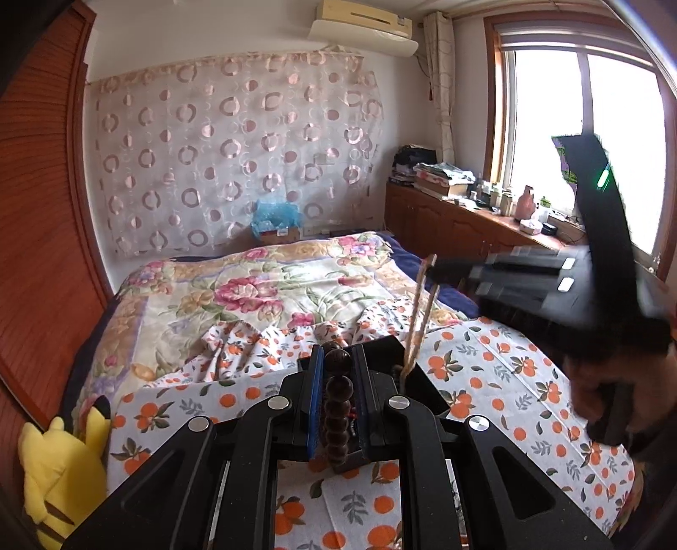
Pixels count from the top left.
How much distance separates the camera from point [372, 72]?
Roughly 157.7 cm.
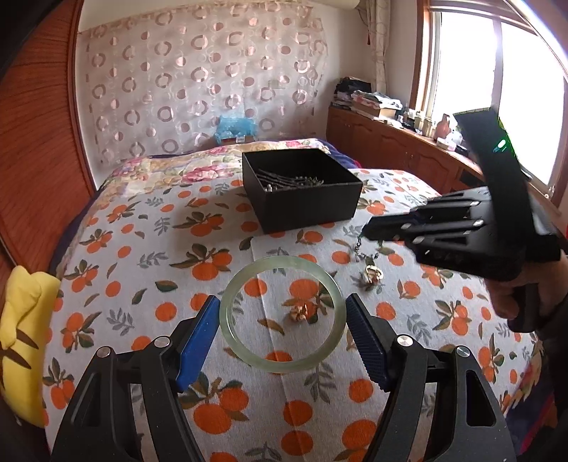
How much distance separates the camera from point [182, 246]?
Roughly 23.2 cm.
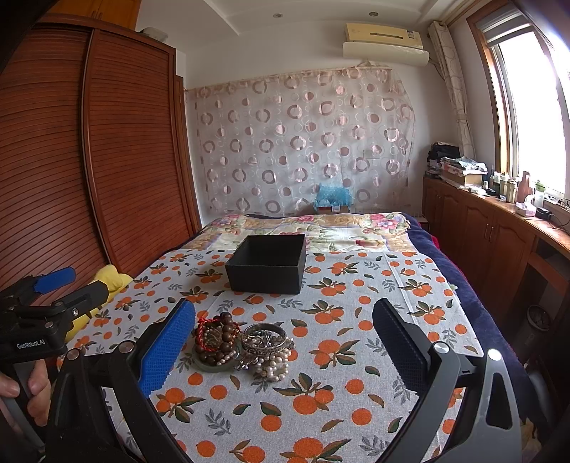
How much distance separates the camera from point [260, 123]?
Roughly 198.0 cm.
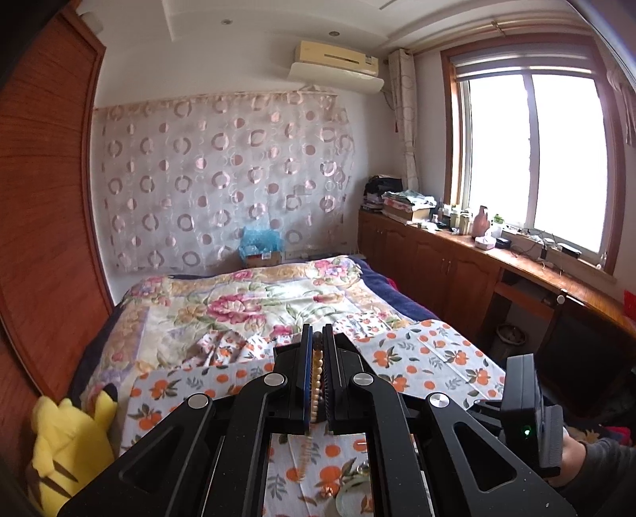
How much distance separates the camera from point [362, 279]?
Roughly 142.9 cm.
